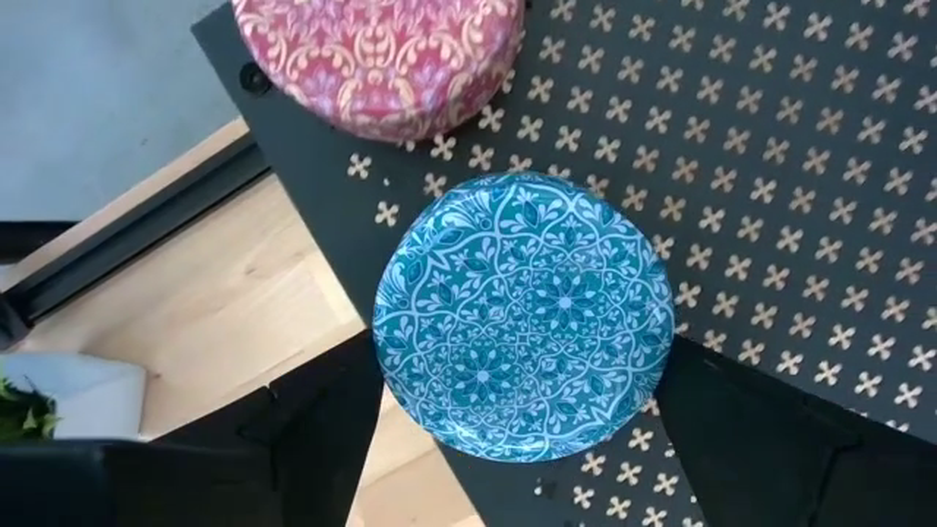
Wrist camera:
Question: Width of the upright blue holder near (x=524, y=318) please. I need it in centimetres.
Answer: Best guess: 6.2 centimetres.

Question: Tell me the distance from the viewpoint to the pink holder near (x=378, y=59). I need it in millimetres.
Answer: The depth is 98 millimetres.

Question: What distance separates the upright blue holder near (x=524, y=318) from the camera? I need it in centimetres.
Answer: About 9.7 centimetres from the camera.

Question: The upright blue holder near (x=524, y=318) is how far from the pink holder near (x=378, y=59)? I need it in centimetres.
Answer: It comes to 6.1 centimetres.

